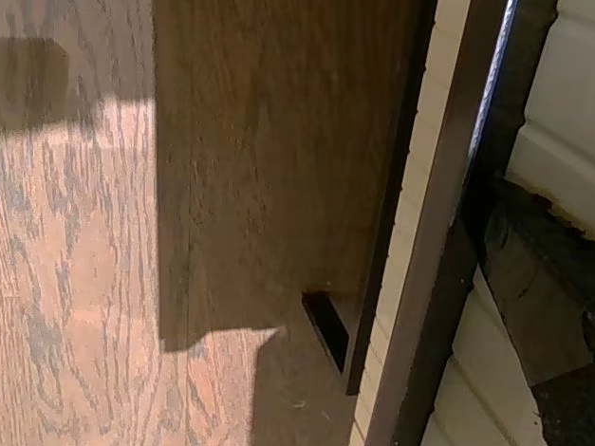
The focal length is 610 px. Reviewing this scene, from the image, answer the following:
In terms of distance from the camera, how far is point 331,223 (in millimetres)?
487

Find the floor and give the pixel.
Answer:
(60, 327)

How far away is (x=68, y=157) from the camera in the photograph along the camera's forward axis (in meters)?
0.390

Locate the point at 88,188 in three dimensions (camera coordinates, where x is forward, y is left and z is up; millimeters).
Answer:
(406, 145, 24)

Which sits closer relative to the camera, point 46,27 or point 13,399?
point 46,27

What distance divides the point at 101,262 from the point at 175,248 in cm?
5.7

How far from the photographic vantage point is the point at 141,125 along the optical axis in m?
0.395

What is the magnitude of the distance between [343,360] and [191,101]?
214 mm

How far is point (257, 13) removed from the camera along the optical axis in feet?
1.255

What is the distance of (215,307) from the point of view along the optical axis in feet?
1.626

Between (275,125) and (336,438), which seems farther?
(336,438)

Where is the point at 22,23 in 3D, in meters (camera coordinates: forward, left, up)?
(0.338, 0.163, 0.120)

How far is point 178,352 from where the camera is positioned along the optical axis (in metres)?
0.508

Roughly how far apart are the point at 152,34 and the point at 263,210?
0.510 ft

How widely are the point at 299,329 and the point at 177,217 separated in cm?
16.0

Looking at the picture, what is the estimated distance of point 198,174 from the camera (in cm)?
42.8

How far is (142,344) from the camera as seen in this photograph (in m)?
0.492
